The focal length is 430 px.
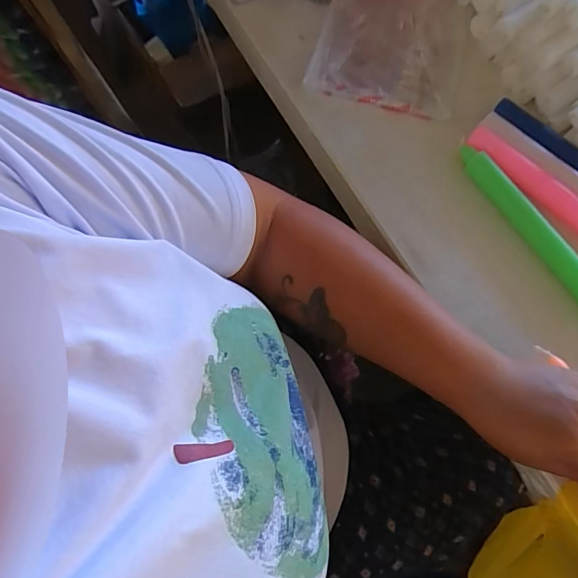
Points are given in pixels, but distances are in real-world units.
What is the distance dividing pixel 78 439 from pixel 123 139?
0.175 meters

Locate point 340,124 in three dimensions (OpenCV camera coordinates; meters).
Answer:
(0.056, -0.167, 0.456)

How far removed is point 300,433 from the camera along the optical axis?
27.5cm

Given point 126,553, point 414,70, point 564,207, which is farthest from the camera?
point 414,70

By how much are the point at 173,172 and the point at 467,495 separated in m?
0.428

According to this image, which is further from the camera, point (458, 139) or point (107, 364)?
point (458, 139)

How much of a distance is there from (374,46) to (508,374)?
37.9 centimetres

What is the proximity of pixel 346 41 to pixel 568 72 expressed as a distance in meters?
0.228

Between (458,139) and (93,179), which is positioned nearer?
(93,179)

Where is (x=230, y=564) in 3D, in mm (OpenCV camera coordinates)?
(-27, 131, 200)

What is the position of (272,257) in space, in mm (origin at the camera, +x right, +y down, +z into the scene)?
(-10, -22, 323)

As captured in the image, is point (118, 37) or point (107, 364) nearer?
point (107, 364)

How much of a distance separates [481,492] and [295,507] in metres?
0.317

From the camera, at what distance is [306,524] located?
236mm

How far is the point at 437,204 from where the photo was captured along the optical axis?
40.1 cm

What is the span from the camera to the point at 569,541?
29.3cm

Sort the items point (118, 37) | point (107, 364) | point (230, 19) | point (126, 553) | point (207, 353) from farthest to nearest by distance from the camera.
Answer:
point (118, 37)
point (230, 19)
point (207, 353)
point (107, 364)
point (126, 553)

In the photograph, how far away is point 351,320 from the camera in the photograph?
0.315 metres

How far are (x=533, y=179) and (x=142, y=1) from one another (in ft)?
3.886

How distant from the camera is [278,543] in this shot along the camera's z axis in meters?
0.216

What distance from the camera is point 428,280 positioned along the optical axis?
1.209 ft

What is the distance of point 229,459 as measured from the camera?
0.220 m

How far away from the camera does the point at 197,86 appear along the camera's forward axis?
4.138ft
